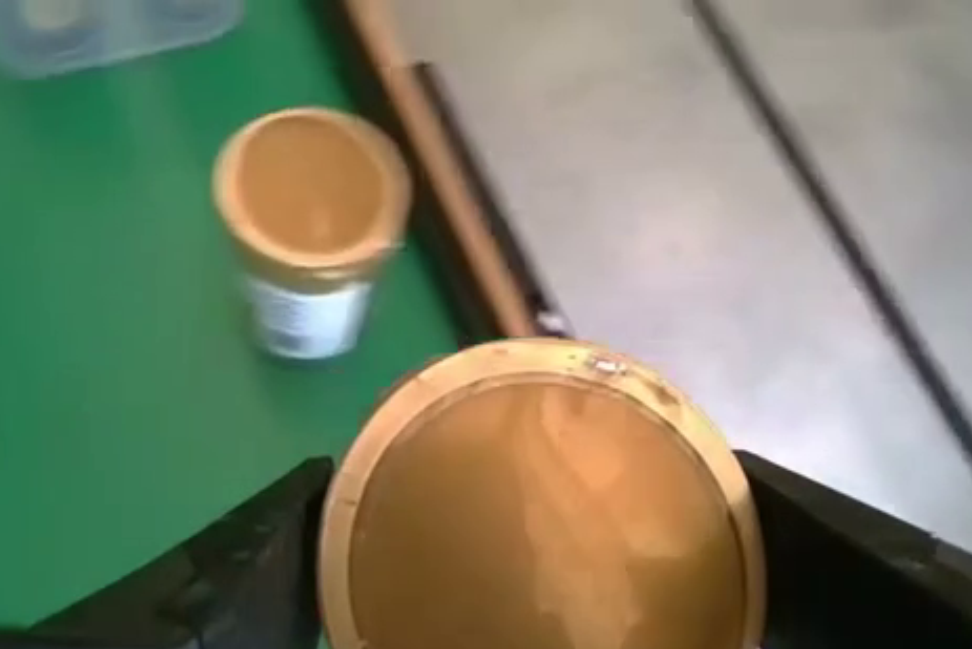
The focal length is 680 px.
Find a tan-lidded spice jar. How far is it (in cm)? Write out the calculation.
Location: (540, 555)
Opposite edges: (320, 547), (763, 547)
Span in the image = 763 − 320 = 443 px
Actual span ≈ 5.7 cm
Distance = focal length × actual span ÷ span in the image = 680 × 5.7 ÷ 443 = 8.7 cm
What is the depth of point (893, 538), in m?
0.073
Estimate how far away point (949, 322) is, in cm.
154.0
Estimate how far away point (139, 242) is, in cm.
31.3
